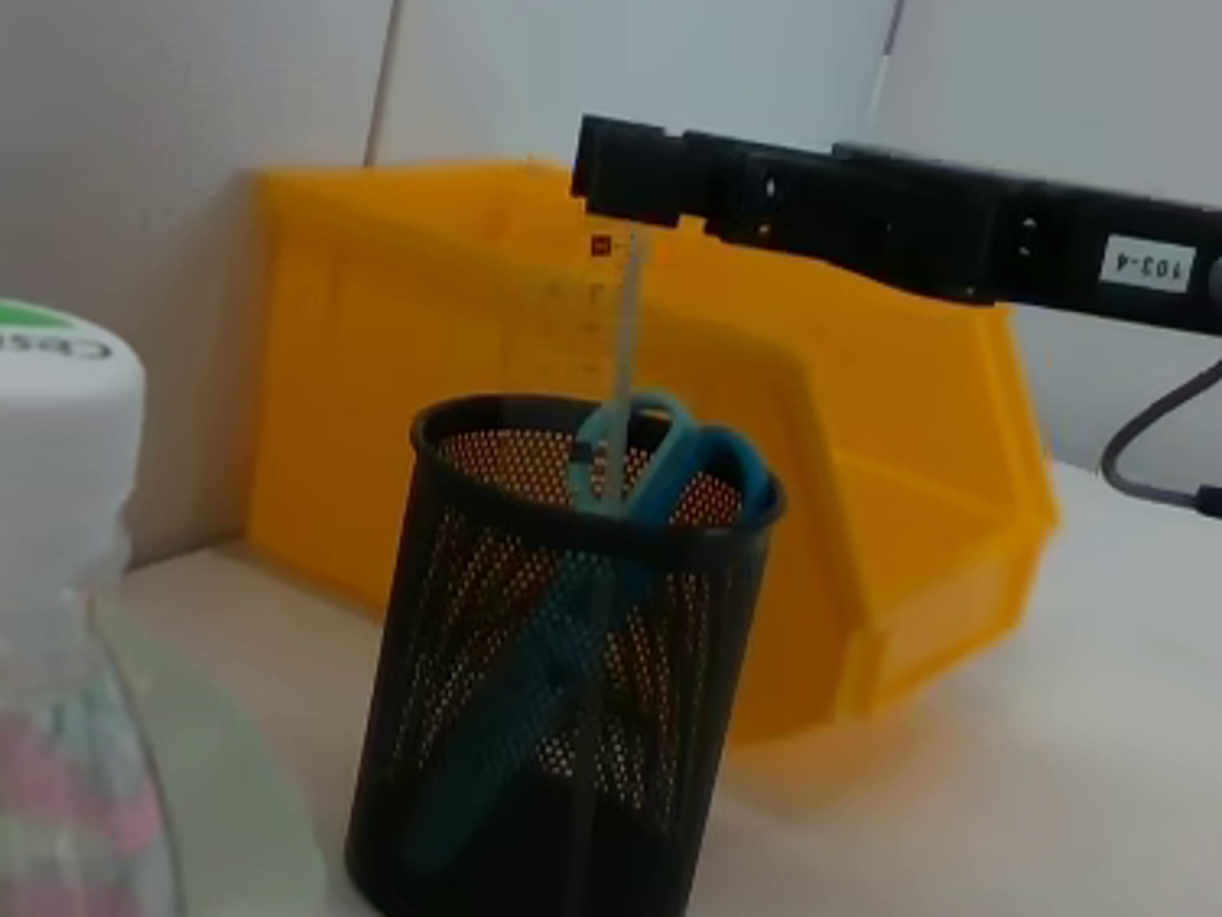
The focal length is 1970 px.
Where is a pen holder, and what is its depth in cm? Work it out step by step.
Location: (560, 668)
Edge pixels: (381, 647), (726, 729)
Span in pixels = √((726 - 381)² + (729 - 647)²) = 355 px
True span ≈ 7.6 cm
Depth = focal length × true span / span in pixels = 1970 × 7.6 / 355 = 42.2 cm
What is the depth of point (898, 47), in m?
0.963
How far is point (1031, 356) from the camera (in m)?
0.955
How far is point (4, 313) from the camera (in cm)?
18.2
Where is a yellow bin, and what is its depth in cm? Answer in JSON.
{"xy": [420, 284], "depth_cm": 55.2}
